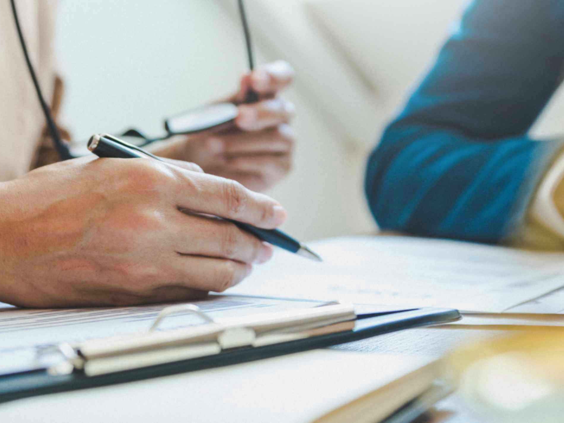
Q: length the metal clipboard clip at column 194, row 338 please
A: 0.118 metres, roughly.
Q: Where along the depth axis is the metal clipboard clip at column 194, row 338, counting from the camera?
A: I'd say 0.282 metres.
